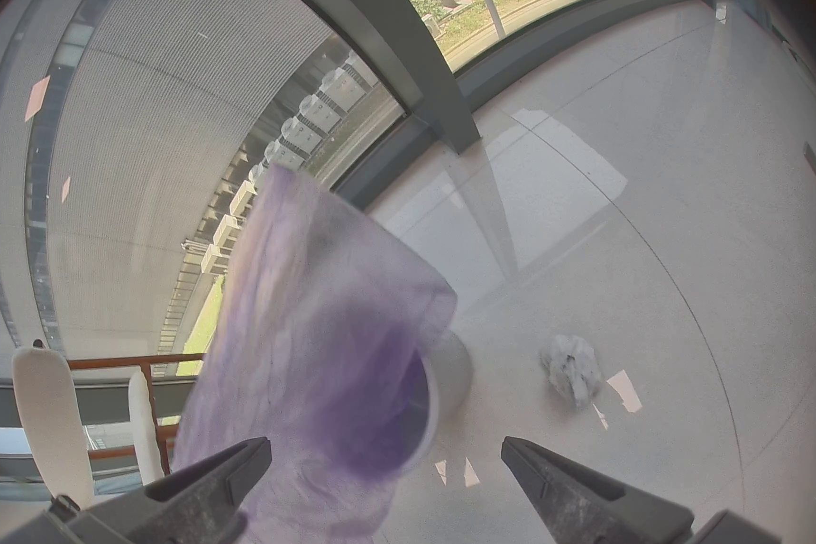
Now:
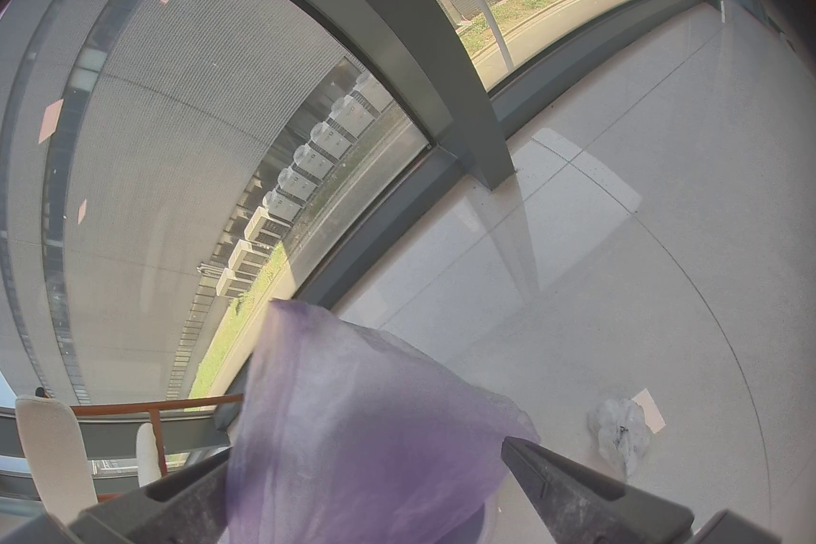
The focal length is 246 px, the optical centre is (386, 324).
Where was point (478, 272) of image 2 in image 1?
[444, 225]
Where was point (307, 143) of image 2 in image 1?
[295, 116]
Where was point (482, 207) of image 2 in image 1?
[451, 168]
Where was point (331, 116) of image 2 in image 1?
[321, 89]
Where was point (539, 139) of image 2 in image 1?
[508, 111]
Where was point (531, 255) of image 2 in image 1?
[491, 210]
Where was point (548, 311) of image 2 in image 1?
[505, 258]
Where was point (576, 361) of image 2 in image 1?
[530, 302]
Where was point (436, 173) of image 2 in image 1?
[410, 139]
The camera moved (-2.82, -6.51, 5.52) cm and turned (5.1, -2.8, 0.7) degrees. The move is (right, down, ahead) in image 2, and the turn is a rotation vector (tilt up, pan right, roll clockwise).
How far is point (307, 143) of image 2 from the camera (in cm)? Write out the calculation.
In image 1: (295, 116)
Lens distortion: too large to triangulate
Estimated depth ≈ 39.1 cm
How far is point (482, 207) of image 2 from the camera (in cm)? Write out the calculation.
In image 1: (451, 168)
Lens distortion: too large to triangulate
Estimated depth ≈ 42.9 cm
